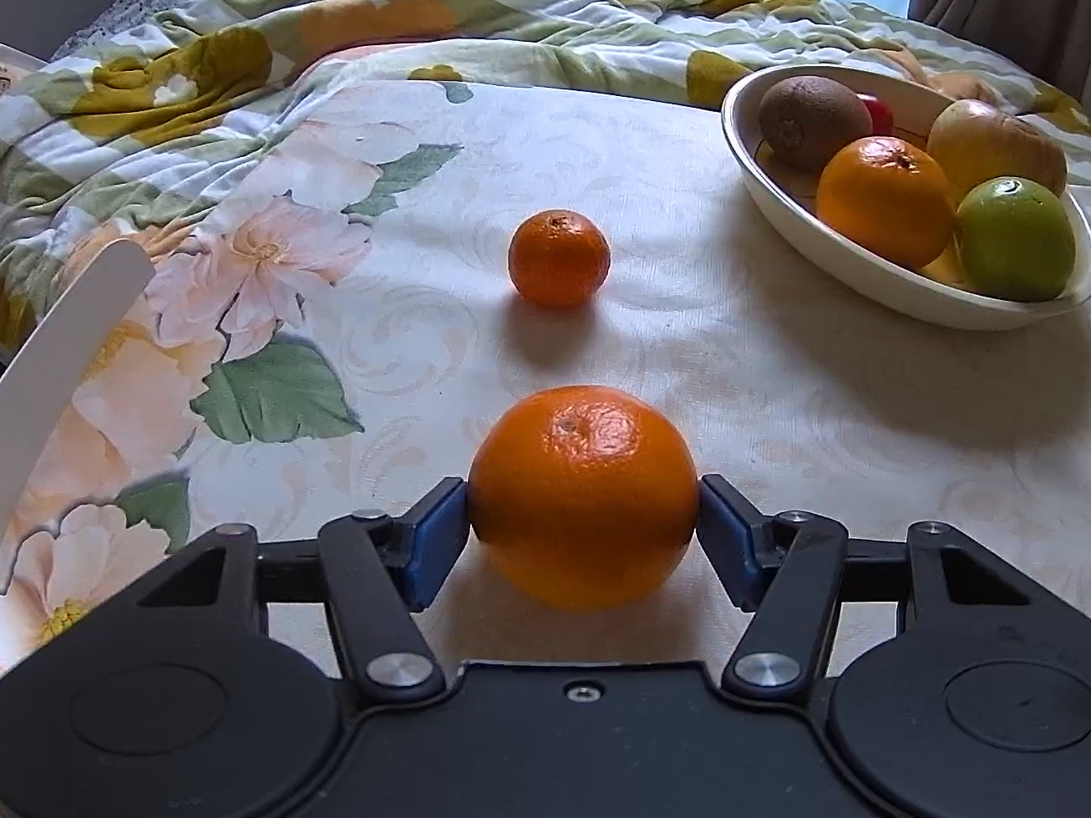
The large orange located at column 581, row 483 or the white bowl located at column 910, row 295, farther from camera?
The white bowl sits farther back.
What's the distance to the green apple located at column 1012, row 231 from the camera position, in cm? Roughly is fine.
Close to 19 cm.
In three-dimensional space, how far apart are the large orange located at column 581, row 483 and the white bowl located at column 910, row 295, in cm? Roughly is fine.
Roughly 15 cm.
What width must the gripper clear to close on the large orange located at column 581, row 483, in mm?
I'd estimate 51 mm.
